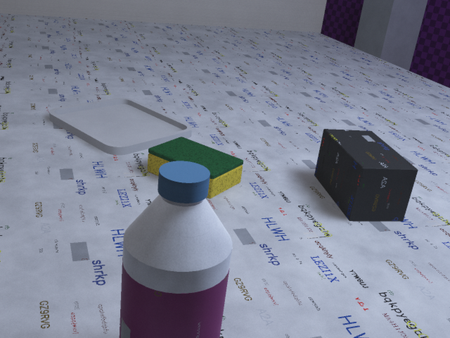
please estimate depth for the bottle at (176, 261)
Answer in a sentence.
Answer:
From the look of it, the bottle at (176, 261) is 29 centimeters from the camera.
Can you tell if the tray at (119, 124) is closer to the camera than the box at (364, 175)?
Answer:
no
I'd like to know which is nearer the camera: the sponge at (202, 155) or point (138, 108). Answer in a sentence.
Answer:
Of the sponge at (202, 155) and point (138, 108), the shallower in depth is the sponge at (202, 155).
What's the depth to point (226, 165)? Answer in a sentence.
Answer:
Looking through the camera, point (226, 165) is about 62 centimeters away.
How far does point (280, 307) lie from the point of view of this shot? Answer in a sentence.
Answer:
From where the picture was taken, point (280, 307) is about 44 centimeters away.
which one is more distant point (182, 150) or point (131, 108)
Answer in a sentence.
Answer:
Checking point (182, 150) against point (131, 108), the farther from the camera turns out to be point (131, 108).
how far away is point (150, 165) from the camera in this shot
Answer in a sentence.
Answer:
From the lens, point (150, 165) is about 64 centimeters away.
